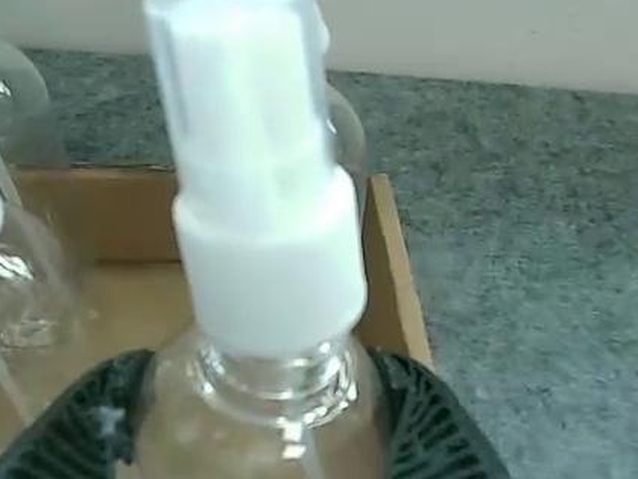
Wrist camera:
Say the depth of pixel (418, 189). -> Approx. 0.271 meters
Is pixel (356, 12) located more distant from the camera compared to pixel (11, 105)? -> Yes
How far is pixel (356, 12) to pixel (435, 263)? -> Approx. 0.131 meters
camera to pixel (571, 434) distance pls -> Approx. 0.206 meters
